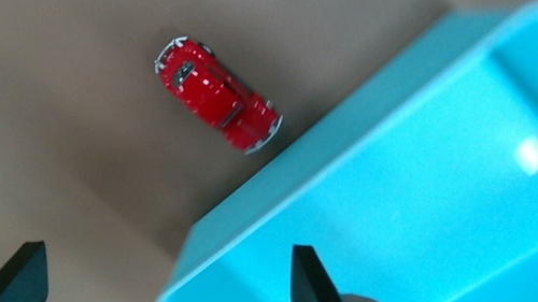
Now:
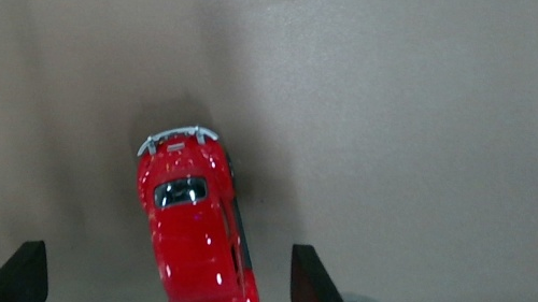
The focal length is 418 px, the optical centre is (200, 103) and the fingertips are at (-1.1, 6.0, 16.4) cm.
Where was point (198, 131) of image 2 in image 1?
[175, 41]
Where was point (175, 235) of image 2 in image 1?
[195, 96]
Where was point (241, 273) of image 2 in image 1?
[241, 93]
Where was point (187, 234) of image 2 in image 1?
[201, 93]
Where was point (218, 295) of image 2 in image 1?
[237, 110]
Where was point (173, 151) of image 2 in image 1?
[171, 58]
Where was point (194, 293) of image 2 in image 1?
[224, 118]
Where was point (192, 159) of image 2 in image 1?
[181, 57]
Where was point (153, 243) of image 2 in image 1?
[186, 106]
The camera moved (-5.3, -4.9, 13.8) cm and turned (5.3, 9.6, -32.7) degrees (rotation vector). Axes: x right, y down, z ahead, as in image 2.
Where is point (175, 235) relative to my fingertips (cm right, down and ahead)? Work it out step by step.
In image 1: (195, 96)
Lens distortion: small
Corrected for the turn = (195, 96) rotated by (-5.3, -9.6, 32.7) degrees = (122, 112)
Shift in y = 112 - 235 = -123 px
Pixels from centre = 112 - 103 = 9 px
Depth = (focal length * move down - pixels from centre * move ahead) / shift = (418 * (-4.9) - 9 * 13.8) / (-123) = (-2048.2 - 124.2) / (-123) = -2172.4 / (-123) = 17.7 cm
Right of the camera = (x - centre x) * depth / focal length = (175 - 200) * 17.7 / 418 = -1.1 cm
Down from the camera = (y - centre y) * depth / focal length = (235 - 103) * 17.7 / 418 = 5.6 cm
From the fingertips = (right, down, depth) - fingertips = (-1.1, 5.6, 17.7) - (-1.1, 6.0, 16.4) = (0.0, -0.4, 1.3) cm
Would closing now pinch that exact spot? maybe
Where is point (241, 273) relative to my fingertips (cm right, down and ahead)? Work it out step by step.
In image 1: (241, 93)
Lens distortion: small
Corrected for the turn = (241, 93) rotated by (-5.3, -9.6, 32.7) degrees = (163, 134)
Shift in y = 134 - 273 = -139 px
Pixels from centre = 134 - 103 = 31 px
Depth = (focal length * move down - pixels from centre * move ahead) / shift = (418 * (-4.9) - 31 * 13.8) / (-139) = (-2048.2 - 427.8) / (-139) = -2476 / (-139) = 17.8 cm
Right of the camera = (x - centre x) * depth / focal length = (241 - 200) * 17.8 / 418 = 1.7 cm
Down from the camera = (y - centre y) * depth / focal length = (273 - 103) * 17.8 / 418 = 7.2 cm
From the fingertips = (right, down, depth) - fingertips = (1.7, 7.2, 17.8) - (-1.1, 6.0, 16.4) = (2.8, 1.2, 1.4) cm
Would closing now pinch that exact spot? maybe
